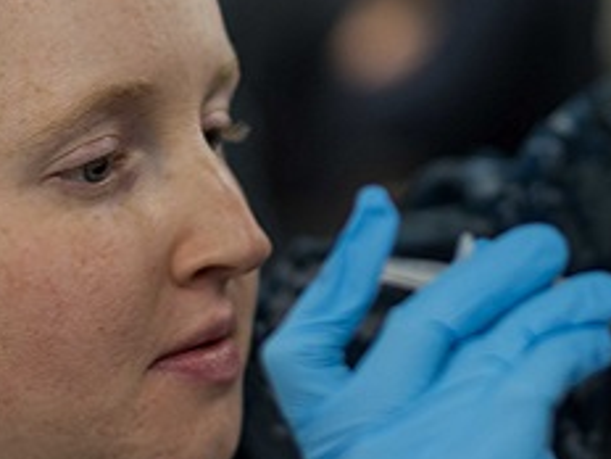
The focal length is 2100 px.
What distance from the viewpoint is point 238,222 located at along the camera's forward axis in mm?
1351

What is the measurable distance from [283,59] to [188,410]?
4076 mm

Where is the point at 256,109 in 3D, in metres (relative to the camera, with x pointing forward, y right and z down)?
(5.35, -0.12, -0.31)

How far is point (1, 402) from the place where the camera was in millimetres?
1333

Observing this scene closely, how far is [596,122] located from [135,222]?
0.54 m

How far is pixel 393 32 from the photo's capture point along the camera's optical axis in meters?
5.93

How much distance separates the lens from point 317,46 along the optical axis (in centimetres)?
538

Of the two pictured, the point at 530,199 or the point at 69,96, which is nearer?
the point at 69,96

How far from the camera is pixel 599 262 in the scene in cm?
166

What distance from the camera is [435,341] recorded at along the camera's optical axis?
131 centimetres

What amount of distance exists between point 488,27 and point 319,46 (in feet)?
1.82

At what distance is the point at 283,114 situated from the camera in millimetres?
5379

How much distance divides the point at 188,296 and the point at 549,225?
0.34m

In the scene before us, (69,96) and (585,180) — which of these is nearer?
(69,96)

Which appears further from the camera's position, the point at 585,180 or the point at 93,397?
the point at 585,180

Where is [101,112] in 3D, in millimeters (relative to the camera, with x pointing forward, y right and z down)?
(1315, -127, -73)

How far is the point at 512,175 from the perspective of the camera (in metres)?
1.74

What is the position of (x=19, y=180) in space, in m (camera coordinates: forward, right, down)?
(1.31, -0.18, -0.03)

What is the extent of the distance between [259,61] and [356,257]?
399 centimetres

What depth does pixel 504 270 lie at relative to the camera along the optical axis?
136 cm

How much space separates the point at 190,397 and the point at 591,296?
0.88 ft
